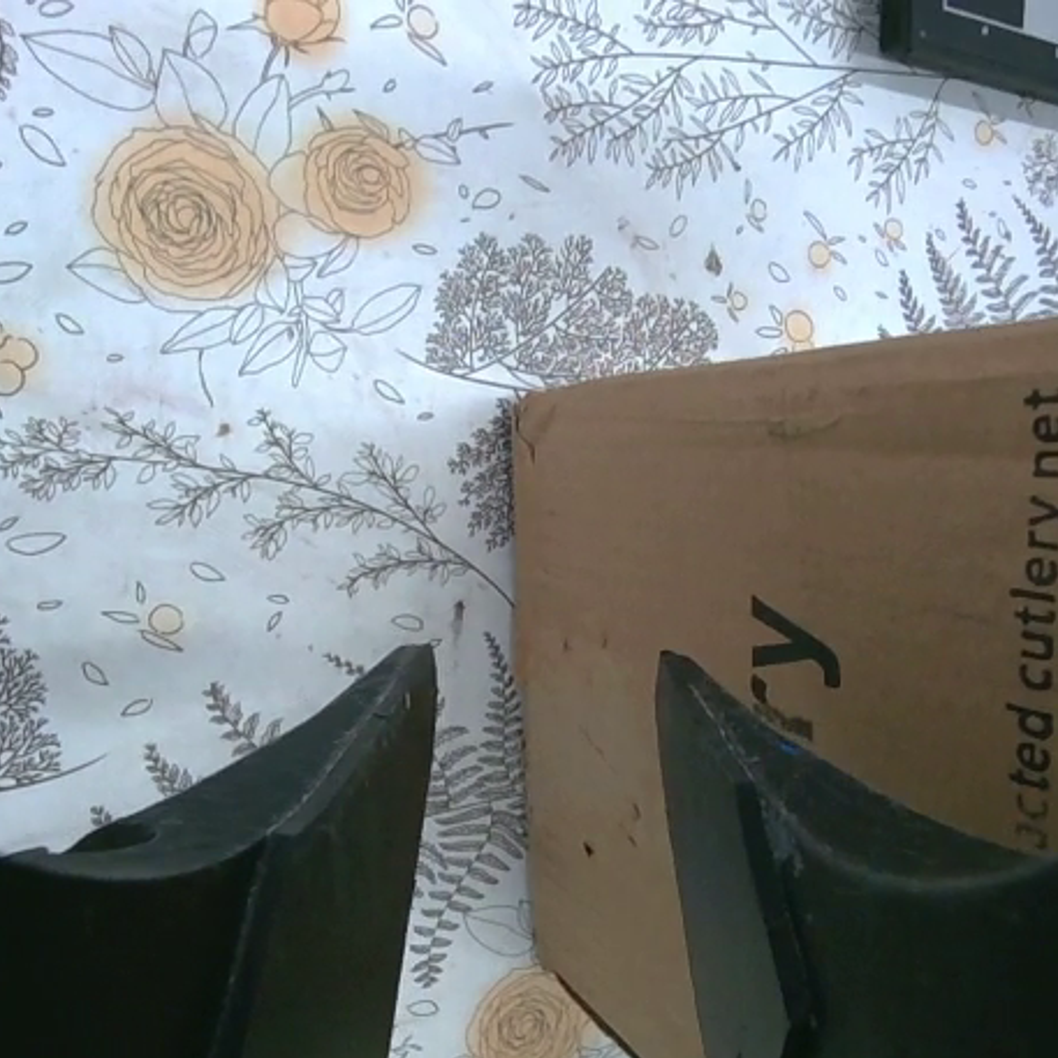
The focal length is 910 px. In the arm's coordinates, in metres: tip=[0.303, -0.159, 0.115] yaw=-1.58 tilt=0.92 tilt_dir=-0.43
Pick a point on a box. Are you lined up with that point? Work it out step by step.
Box: at (996, 561)
Where the gripper would land if it went straight down: (372, 612)
Offset right in the picture ≈ 0.037 m
Offset up in the picture ≈ 0.020 m
Picture right, in the arm's axes = (cos(yaw), sin(yaw)) = (cos(-1.58), sin(-1.58)) = (-0.009, -1.000)
Picture up, in the arm's axes = (-sin(yaw), cos(yaw)) = (1.000, -0.009)
Move = offset right × picture right + offset up × picture up = 0.037 × (-0.009, -1.000) + 0.020 × (1.000, -0.009) = (0.020, -0.037) m
New position = tip + move = (0.303, -0.159) + (0.020, -0.037) = (0.323, -0.196) m
Distance to move = √(0.020² + (-0.037)²) = 0.042 m
Lined up (within 0.02 m)? 0.042 ≥ 0.02, so no
